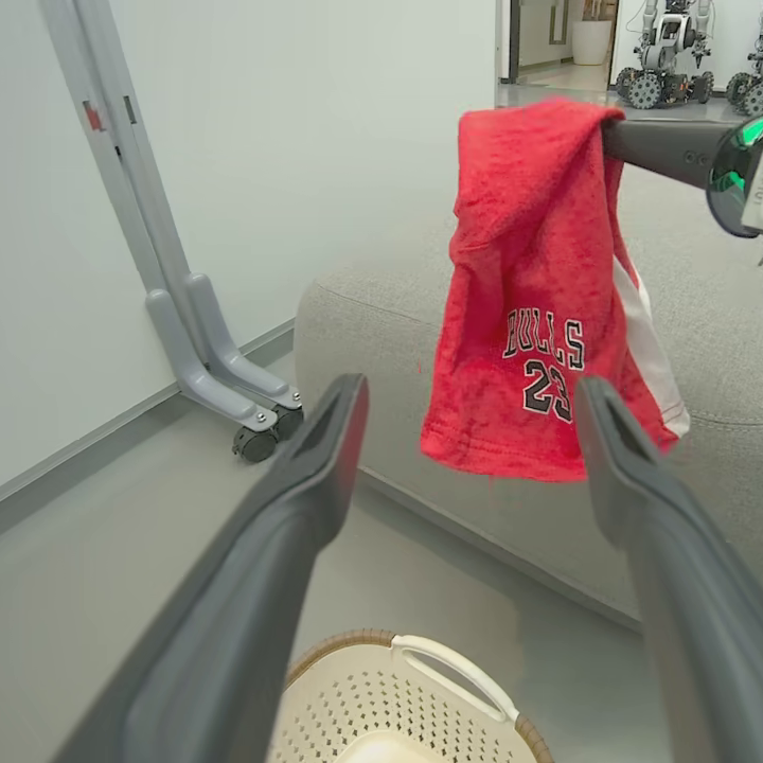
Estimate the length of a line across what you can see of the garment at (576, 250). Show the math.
True size ≈ 18.0 cm
Opposite edges: (548, 480), (594, 107)
Size in the image = √((594 - 548)² + (480 - 107)²) = 376 px
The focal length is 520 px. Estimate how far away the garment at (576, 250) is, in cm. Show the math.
Depth = focal length · true size / size in the image = 520 · 18.0 / 376 = 24.9 cm
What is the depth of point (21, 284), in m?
0.62
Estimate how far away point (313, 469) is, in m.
0.08
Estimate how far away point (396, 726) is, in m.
0.47
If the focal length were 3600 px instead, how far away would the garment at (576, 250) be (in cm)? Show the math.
Depth = focal length · true size / size in the image = 3600 · 18.0 / 376 = 172.3 cm
